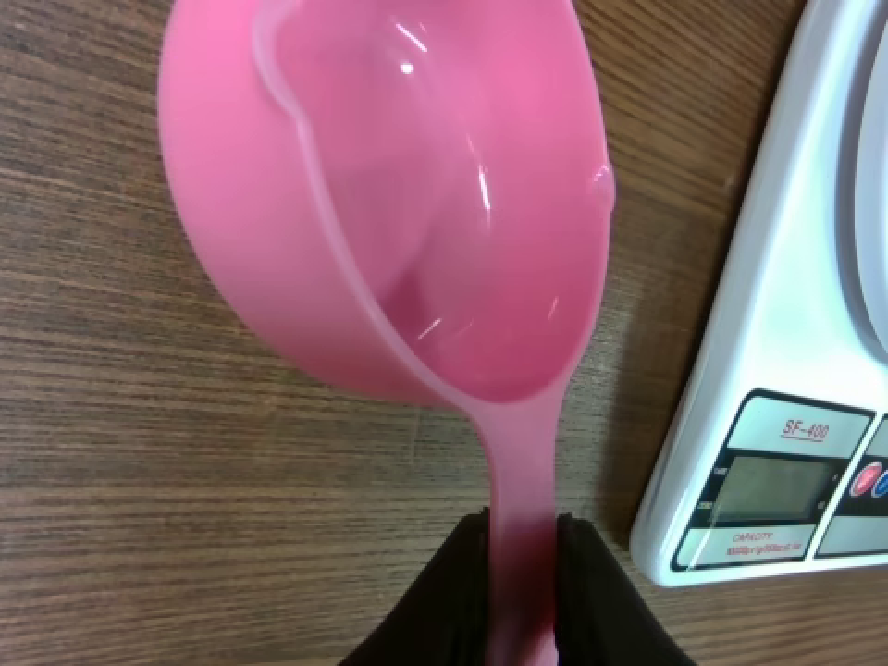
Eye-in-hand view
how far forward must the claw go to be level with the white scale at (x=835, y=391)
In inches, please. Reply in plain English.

The forward distance from the fingertips along the gripper's axis to the white scale is 3.0 inches.

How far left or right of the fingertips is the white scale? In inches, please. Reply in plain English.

I need to move sideways to line up with the white scale, and the move is 3.5 inches right.

